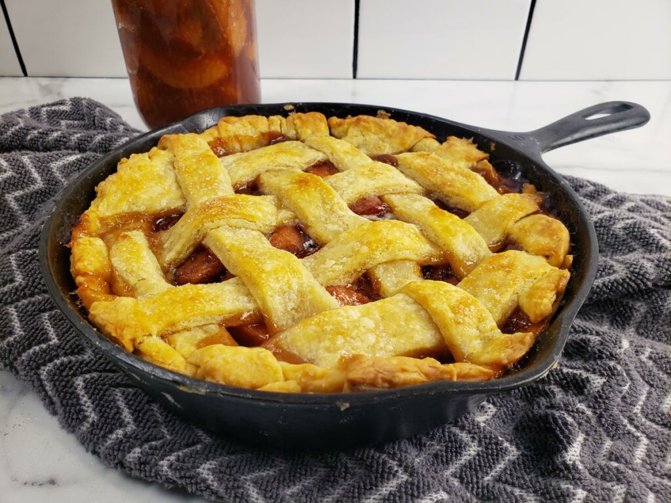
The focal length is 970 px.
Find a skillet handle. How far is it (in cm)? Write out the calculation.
Pixel: (589, 126)
Endpoints: (531, 140), (645, 109)
Size in the image = sqrt((645 - 531)^2 + (140 - 109)^2) = 118 px
Actual size ≈ 7.3 cm
Distance from the camera = focal length * actual size / size in the image = 970 * 7.3 / 118 = 60.0 cm
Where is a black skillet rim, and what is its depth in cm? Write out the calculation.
Pixel: (316, 399)
Endpoints: (38, 255), (586, 295)
Size in the image = sqrt((586 - 38)^2 + (295 - 255)^2) = 549 px
Actual size ≈ 24.9 cm
Distance from the camera = focal length * actual size / size in the image = 970 * 24.9 / 549 = 44.0 cm
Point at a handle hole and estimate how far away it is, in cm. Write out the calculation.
Pixel: (609, 111)
Endpoints: (583, 118), (631, 105)
Size in the image = sqrt((631 - 583)^2 + (118 - 105)^2) = 50 px
Actual size ≈ 3.2 cm
Distance from the camera = focal length * actual size / size in the image = 970 * 3.2 / 50 = 62.1 cm
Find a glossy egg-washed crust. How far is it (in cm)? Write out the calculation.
Pixel: (342, 257)
Endpoints: (71, 243), (567, 267)
Size in the image = sqrt((567 - 71)^2 + (267 - 243)^2) = 497 px
Actual size ≈ 25.6 cm
Distance from the camera = focal length * actual size / size in the image = 970 * 25.6 / 497 = 50.0 cm
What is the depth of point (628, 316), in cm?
55.9
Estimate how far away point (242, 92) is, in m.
0.679
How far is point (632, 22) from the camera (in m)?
0.808
